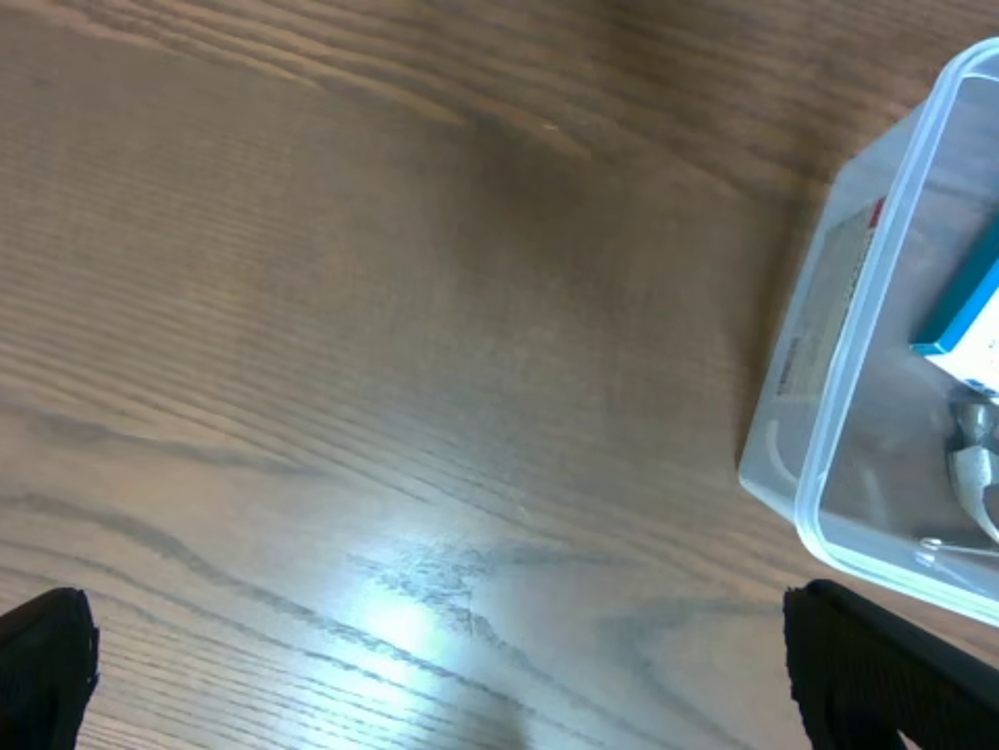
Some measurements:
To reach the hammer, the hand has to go right.
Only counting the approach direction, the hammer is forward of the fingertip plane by 189 millimeters.
